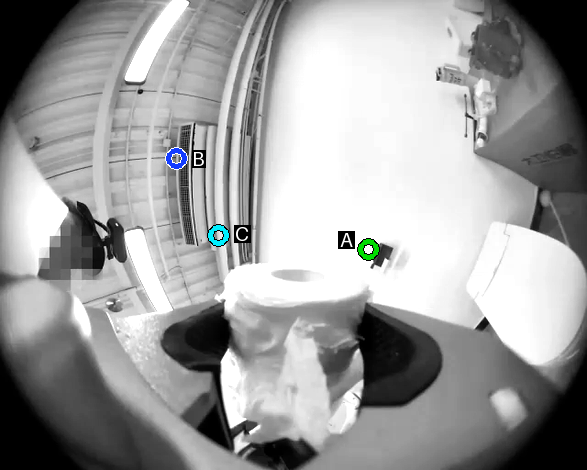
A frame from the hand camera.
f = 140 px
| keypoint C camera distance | 158.8 cm. |
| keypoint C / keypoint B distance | 100.6 cm. |
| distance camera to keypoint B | 108.6 cm. |
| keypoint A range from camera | 105.3 cm. |
